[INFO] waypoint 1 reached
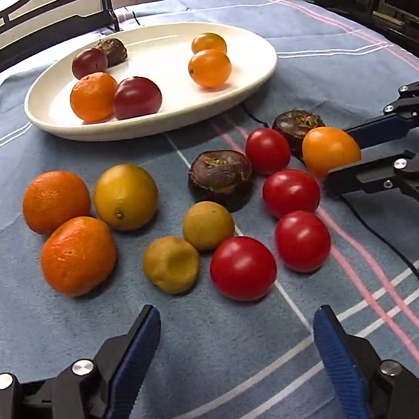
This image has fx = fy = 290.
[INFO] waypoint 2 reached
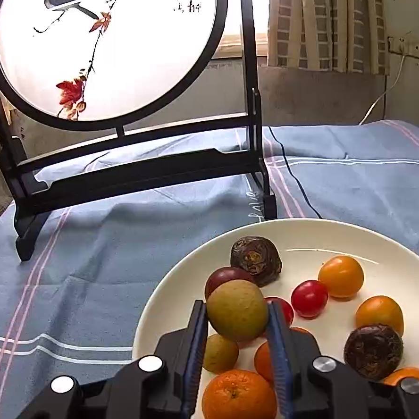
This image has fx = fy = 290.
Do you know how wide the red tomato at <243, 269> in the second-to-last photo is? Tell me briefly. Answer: Around 30 millimeters, I'd say.
